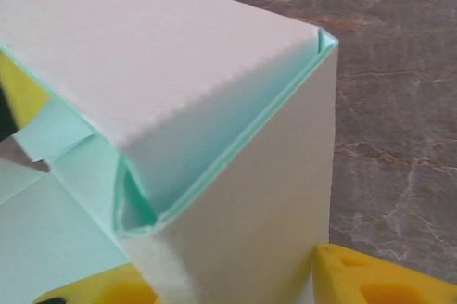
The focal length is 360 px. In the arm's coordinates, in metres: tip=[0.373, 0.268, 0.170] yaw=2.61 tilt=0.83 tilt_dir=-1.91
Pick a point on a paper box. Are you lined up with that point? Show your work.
Paper box: at (185, 123)
Where the gripper would land, going straight down: (261, 259)
Offset right in the image ≈ -0.002 m
Offset up in the image ≈ 0.019 m
Image right, in the arm's axes = (cos(yaw), sin(yaw)) = (cos(2.61), sin(2.61)) = (-0.862, 0.507)
Image up, in the arm's axes = (-sin(yaw), cos(yaw)) = (-0.507, -0.862)
Move = offset right × image right + offset up × image up = -0.002 × (-0.862, 0.507) + 0.019 × (-0.507, -0.862) = (-0.008, -0.017) m
New position = tip + move = (0.373, 0.268) + (-0.008, -0.017) = (0.365, 0.251) m
Distance to move = √((-0.008)² + (-0.017)²) = 0.019 m
Lined up (within 0.02 m)? 0.019 < 0.02, so yes
